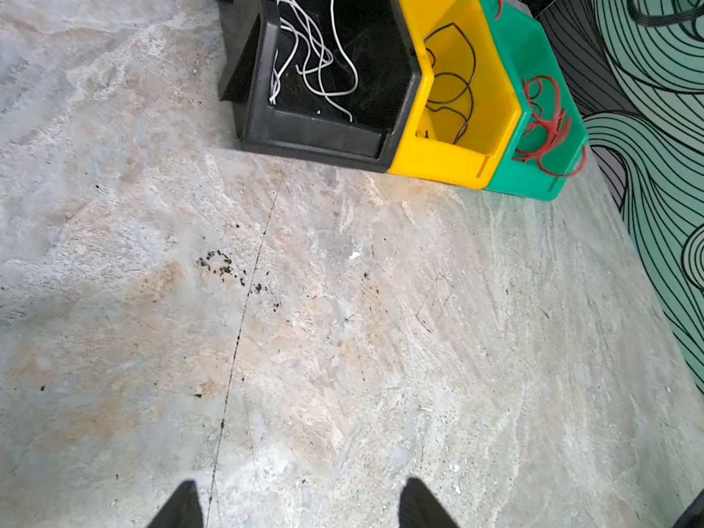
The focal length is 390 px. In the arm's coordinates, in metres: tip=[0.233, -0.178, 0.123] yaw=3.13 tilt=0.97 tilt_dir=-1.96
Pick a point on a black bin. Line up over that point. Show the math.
Black bin: at (298, 128)
Where the gripper would land: (181, 475)
Error right in the picture ≈ 0.042 m
Error up in the picture ≈ 0.188 m
Picture right, in the arm's axes = (cos(yaw), sin(yaw)) = (cos(3.13), sin(3.13)) = (-1.000, 0.012)
Picture up, in the arm's axes = (-sin(yaw), cos(yaw)) = (-0.012, -1.000)
Move = error right × picture right + error up × picture up = 0.042 × (-1.000, 0.012) + 0.188 × (-0.012, -1.000) = (-0.044, -0.187) m
Goal = tip + move = (0.233, -0.178) + (-0.044, -0.187) = (0.189, -0.365) m
Length of the move = √((-0.044)² + (-0.187)²) = 0.192 m
Lined up already (within 0.02 m)? 0.192 ≥ 0.02, so no
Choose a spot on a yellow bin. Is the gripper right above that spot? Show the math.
Yellow bin: at (440, 3)
Where the gripper would land: (181, 475)
Error right in the picture ≈ 0.188 m
Error up in the picture ≈ 0.380 m
Picture right, in the arm's axes = (cos(yaw), sin(yaw)) = (cos(3.13), sin(3.13)) = (-1.000, 0.012)
Picture up, in the arm's axes = (-sin(yaw), cos(yaw)) = (-0.012, -1.000)
Move = error right × picture right + error up × picture up = 0.188 × (-1.000, 0.012) + 0.380 × (-0.012, -1.000) = (-0.193, -0.378) m
Goal = tip + move = (0.233, -0.178) + (-0.193, -0.378) = (0.040, -0.556) m
Length of the move = √((-0.193)² + (-0.378)²) = 0.424 m
Lined up (within 0.02 m)? 0.424 ≥ 0.02, so no
